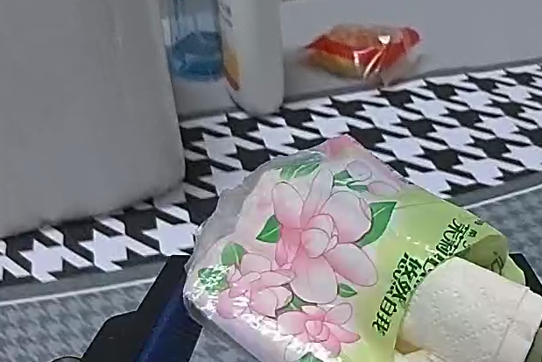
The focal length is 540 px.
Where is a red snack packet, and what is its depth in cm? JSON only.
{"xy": [363, 47], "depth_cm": 38.8}
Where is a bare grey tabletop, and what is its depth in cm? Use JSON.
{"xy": [516, 10], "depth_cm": 51.1}
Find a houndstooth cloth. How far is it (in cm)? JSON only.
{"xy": [429, 125], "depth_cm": 35.1}
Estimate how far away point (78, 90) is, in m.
0.223
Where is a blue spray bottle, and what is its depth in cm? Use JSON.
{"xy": [194, 2], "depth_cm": 36.5}
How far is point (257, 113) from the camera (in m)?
0.354
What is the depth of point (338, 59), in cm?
38.9
